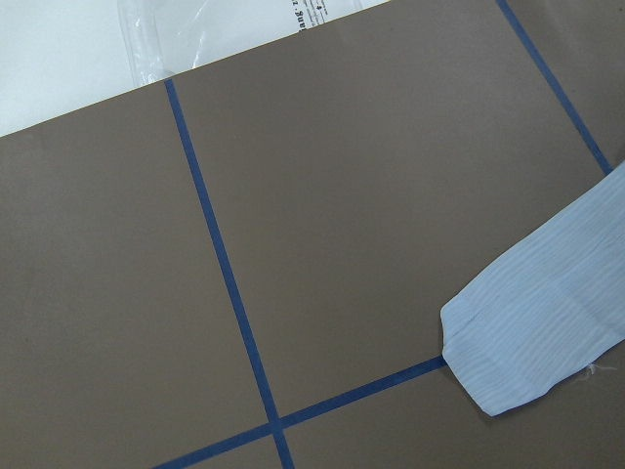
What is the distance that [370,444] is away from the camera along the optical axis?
0.407 m

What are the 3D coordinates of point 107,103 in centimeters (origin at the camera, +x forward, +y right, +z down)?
(52.5, -23.7, -15.5)

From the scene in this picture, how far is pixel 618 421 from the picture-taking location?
400 mm

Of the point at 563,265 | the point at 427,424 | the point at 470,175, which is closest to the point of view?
the point at 427,424

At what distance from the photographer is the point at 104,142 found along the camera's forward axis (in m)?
0.511

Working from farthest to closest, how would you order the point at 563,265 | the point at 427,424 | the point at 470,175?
the point at 470,175, the point at 563,265, the point at 427,424

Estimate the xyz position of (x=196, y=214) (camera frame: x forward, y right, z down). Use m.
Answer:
(0.480, -0.123, -0.024)

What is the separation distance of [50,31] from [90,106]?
264mm

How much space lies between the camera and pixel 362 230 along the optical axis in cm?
46.4

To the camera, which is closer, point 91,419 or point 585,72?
point 91,419

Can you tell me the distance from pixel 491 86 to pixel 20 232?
0.538 m

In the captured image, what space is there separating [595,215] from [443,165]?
15.6 centimetres

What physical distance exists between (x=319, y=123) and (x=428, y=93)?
12.5 centimetres

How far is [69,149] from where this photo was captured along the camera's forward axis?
0.511 metres

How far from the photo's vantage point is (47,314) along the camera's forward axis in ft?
1.504

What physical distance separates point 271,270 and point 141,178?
0.589 ft

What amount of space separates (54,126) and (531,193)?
20.89 inches

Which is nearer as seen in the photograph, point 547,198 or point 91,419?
point 91,419

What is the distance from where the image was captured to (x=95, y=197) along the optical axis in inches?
19.38

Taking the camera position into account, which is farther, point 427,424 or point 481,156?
point 481,156

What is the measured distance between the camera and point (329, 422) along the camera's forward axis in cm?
41.4

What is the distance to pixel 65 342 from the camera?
44.9 centimetres

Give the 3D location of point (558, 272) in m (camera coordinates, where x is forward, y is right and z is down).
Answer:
(0.439, 0.237, 0.034)
